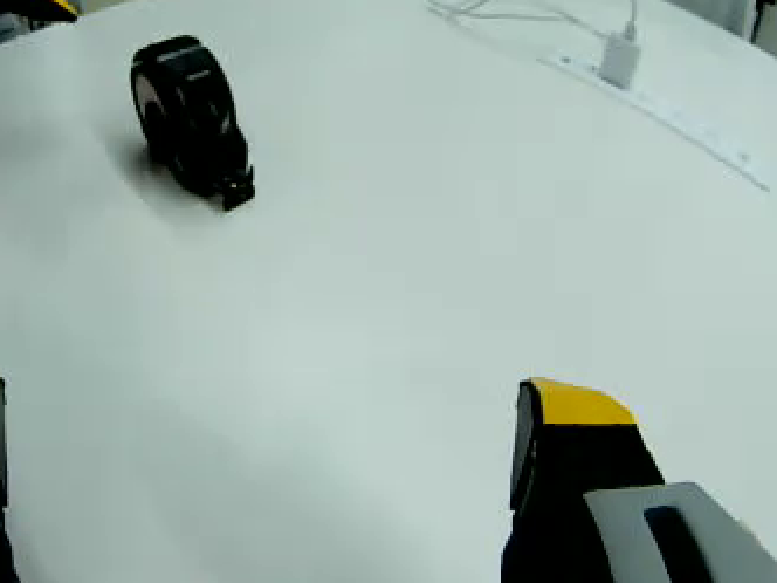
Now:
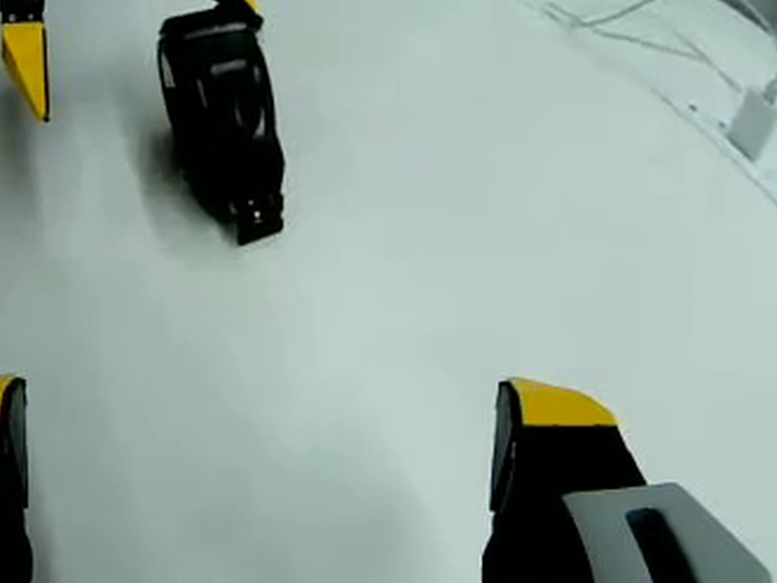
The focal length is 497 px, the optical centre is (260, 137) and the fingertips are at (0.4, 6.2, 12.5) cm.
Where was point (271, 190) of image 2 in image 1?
[239, 167]
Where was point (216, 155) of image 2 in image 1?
[196, 143]
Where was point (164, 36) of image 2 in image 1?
[139, 62]
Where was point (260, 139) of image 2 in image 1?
[226, 132]
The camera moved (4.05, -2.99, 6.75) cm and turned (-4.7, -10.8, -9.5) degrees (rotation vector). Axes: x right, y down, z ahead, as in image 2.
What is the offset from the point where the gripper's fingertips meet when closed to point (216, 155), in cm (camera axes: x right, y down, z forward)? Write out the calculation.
Same point in image 1: (196, 143)
Lens distortion: small
With the camera's turn undone = (196, 143) rotated by (4.7, 10.8, 9.5) degrees = (293, 99)
Parallax in x = 293 - 216 = 77 px
Pixels from centre = 293 - 260 = 33 px
Depth = (focal length * move right - pixels from centre * move ahead) / parallax = (497 * 4.05 - 33 * 6.75) / 77 = (2012.85 - 222.75) / 77 = 1790.1 / 77 = 23.2 cm
Right of the camera = (x - centre x) * depth / focal length = (216 - 260) * 23.2 / 497 = -2.1 cm
Down from the camera = (y - centre y) * depth / focal length = (155 - 137) * 23.2 / 497 = 0.8 cm
From the fingertips = (right, down, depth) - fingertips = (-2.1, 0.8, 23.2) - (0.4, 6.2, 12.5) = (-2.5, -5.4, 10.7) cm
Between the fingers? no
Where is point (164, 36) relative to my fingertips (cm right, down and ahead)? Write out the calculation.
Same point in image 1: (139, 62)
Lens distortion: small
With the camera's turn undone = (139, 62) rotated by (4.7, 10.8, 9.5) degrees = (251, 11)
Parallax in x = 251 - 164 = 87 px
Pixels from centre = 251 - 260 = -9 px
Depth = (focal length * move right - pixels from centre * move ahead) / parallax = (497 * 4.05 - (-9) * 6.75) / 87 = (2012.85 - (-60.75)) / 87 = 2073.6 / 87 = 23.8 cm
Right of the camera: about -4.7 cm
Down from the camera: about -5.0 cm
From the fingertips = (right, down, depth) - fingertips = (-4.7, -5.0, 23.8) - (0.4, 6.2, 12.5) = (-5.1, -11.2, 11.3) cm
Between the fingers? no
